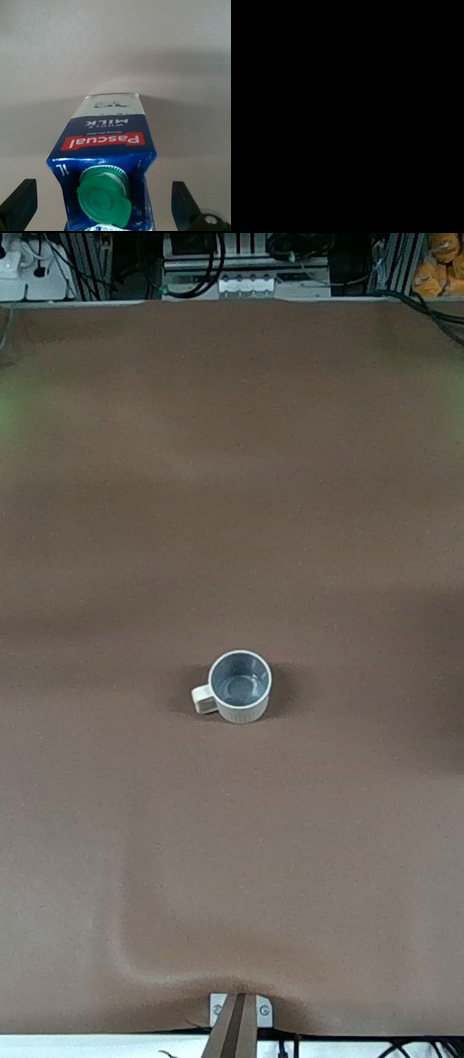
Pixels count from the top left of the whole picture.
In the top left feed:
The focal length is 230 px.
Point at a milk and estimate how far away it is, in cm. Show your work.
Pixel: (105, 157)
Edges: (51, 170), (147, 169)
Apparent size = sqrt((147 - 51)**2 + (170 - 169)**2) = 96 px
Actual size ~ 6.1 cm
Depth = focal length * actual size / apparent size = 230 * 6.1 / 96 = 14.6 cm
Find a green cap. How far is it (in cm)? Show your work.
Pixel: (103, 199)
Edges: (99, 222), (111, 165)
Apparent size = sqrt((111 - 99)**2 + (222 - 165)**2) = 58 px
Actual size ~ 3.4 cm
Depth = focal length * actual size / apparent size = 230 * 3.4 / 58 = 13.5 cm
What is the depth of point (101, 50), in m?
0.312
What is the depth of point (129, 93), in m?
0.326
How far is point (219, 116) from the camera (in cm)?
33.6
